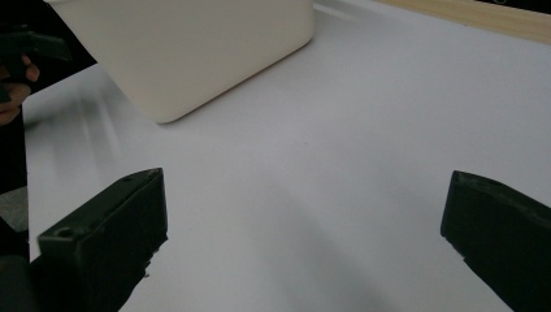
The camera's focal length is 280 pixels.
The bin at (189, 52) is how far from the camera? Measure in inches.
Its depth is about 11.1 in.
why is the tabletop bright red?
It isn't red, it's white.
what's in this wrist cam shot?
A cream-coloured container sits on a white tabletop, with two dark gripper fingers in the foreground and part of a hand at the left edge.
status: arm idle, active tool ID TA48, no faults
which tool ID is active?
TA48
